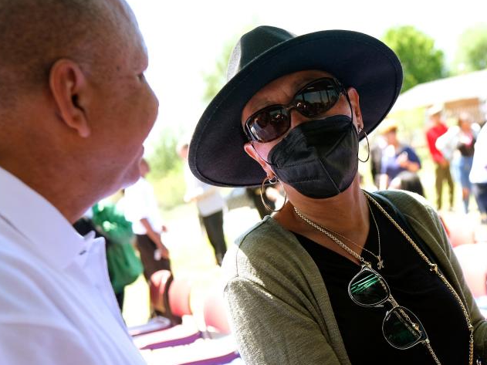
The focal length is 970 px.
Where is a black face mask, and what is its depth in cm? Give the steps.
Pixel: (318, 157)
Edges: (278, 177), (356, 136)
Size in the image = √((356 − 278)² + (177 − 136)²) = 88 px
Actual size ≈ 12.1 cm
Depth = focal length × actual size ÷ size in the image = 970 × 12.1 ÷ 88 = 133.4 cm
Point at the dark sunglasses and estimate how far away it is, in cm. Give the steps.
Pixel: (301, 103)
Edges: (247, 134), (340, 84)
Size in the image = √((340 − 247)² + (134 − 84)²) = 106 px
Actual size ≈ 14.5 cm
Depth = focal length × actual size ÷ size in the image = 970 × 14.5 ÷ 106 = 132.7 cm
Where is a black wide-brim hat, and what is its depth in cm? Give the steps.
Pixel: (279, 62)
Edges: (187, 154), (383, 43)
Size in the image = √((383 − 187)² + (154 − 43)²) = 225 px
Actual size ≈ 31.5 cm
Depth = focal length × actual size ÷ size in the image = 970 × 31.5 ÷ 225 = 135.8 cm
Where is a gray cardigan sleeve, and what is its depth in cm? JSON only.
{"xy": [322, 362], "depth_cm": 122.0}
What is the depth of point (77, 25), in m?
0.900
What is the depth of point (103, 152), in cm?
93.6
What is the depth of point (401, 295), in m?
1.316
